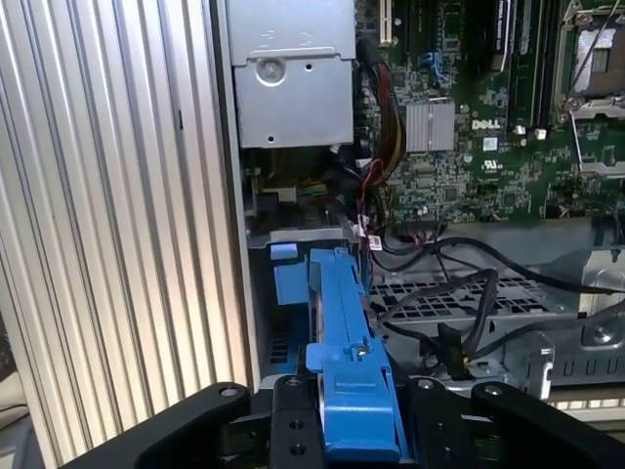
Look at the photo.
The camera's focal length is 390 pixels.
Judging by eye, the point at 436,84 is 35.2 cm from the camera.
The depth of the point at 575,106 is 35.7 cm.
The camera sees the point at 132,134 at a depth of 38.4 cm.
